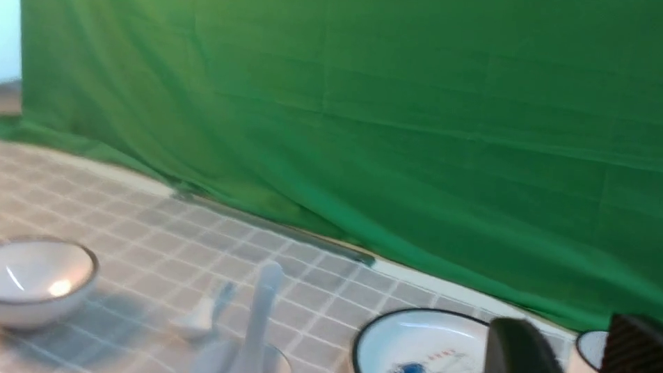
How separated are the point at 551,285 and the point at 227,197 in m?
0.425

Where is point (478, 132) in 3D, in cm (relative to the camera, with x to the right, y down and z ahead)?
(16.4, -6.0, 70.1)

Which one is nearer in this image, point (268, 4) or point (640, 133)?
point (640, 133)

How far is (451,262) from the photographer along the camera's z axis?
753 millimetres

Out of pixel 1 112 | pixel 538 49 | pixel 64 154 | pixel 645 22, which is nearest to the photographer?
pixel 645 22

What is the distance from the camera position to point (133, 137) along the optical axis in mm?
907

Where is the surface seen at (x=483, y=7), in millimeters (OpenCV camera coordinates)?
(159, -188, 664)

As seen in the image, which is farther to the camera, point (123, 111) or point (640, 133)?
point (123, 111)

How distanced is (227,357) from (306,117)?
39.4 centimetres

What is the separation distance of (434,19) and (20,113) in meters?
0.726

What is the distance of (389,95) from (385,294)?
0.228m

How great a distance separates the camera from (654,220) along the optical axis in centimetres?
65.0

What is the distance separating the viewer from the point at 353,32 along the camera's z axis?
73.0 cm

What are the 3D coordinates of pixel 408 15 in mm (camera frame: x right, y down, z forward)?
(84, -188, 699)

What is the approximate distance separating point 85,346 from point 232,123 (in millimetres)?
360

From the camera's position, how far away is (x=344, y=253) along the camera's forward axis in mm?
773

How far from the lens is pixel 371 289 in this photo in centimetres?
71.1

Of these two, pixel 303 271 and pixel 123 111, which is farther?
pixel 123 111

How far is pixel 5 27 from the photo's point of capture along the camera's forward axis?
1.334m

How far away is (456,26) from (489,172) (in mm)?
164

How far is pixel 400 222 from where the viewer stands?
768mm

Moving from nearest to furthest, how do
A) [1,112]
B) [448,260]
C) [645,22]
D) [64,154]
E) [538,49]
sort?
[645,22] < [538,49] < [448,260] < [64,154] < [1,112]

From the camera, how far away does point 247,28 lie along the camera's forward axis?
0.785 m
